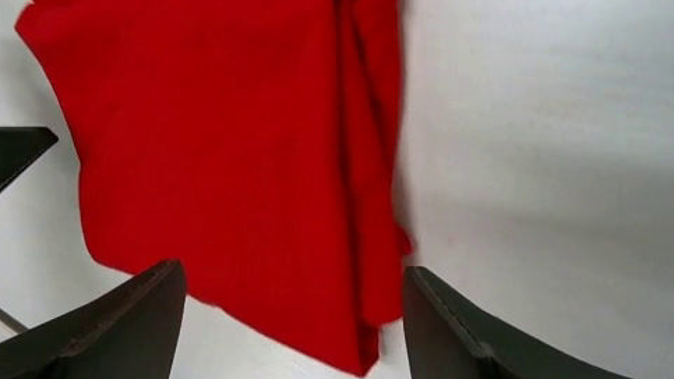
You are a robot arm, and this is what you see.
Centering the tool tip on the red cloth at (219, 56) calls for a sideways translation of 4 cm left.
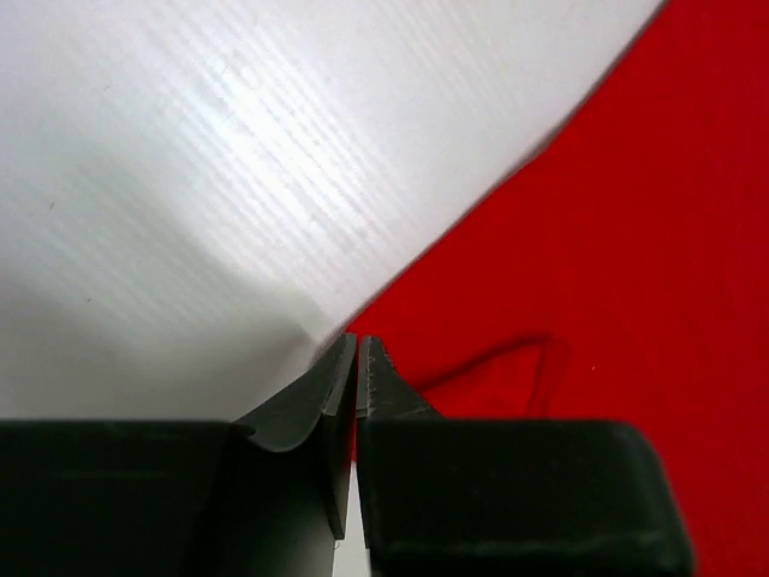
Centering the tool tip on the red cloth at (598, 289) calls for a sideways translation of 12 cm right.
